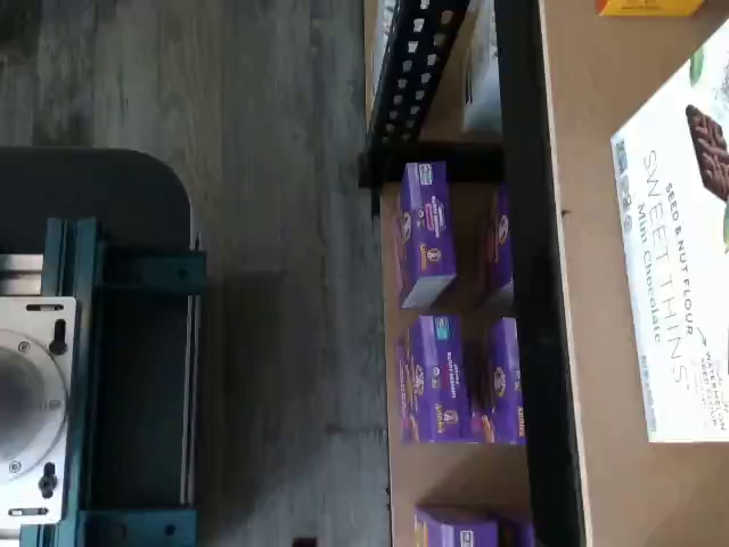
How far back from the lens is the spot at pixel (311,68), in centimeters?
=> 69.8
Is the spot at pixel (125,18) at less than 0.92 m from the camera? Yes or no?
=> yes
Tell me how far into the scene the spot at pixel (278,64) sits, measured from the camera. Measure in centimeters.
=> 69.6
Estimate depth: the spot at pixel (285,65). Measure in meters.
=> 0.696
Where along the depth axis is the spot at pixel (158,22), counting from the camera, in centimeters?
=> 69.7
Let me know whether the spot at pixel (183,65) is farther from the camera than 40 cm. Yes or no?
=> yes
